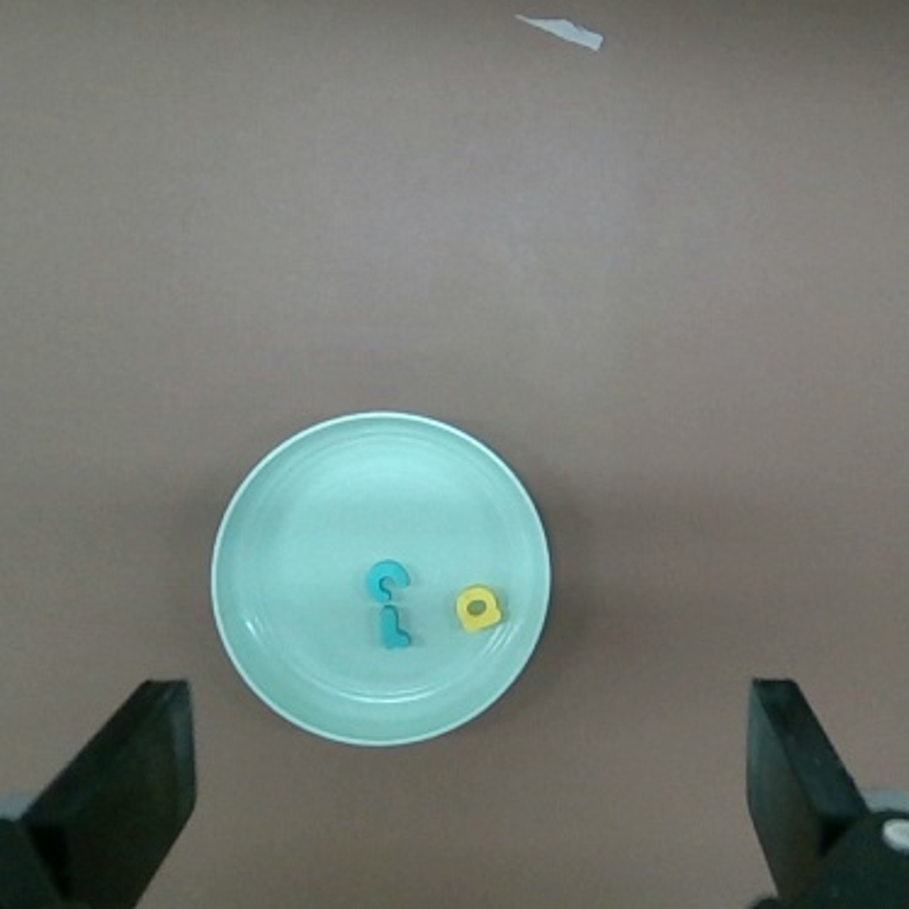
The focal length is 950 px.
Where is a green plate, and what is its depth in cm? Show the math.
Location: (360, 492)
Edge pixels: (212, 579), (550, 579)
Apparent size = 550 − 212 = 338 px
Physical size ≈ 19.8 cm
Distance = focal length × physical size ÷ apparent size = 950 × 19.8 ÷ 338 = 55.7 cm
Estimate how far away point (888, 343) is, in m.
0.593
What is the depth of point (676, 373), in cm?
58.7
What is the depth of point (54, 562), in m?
0.569
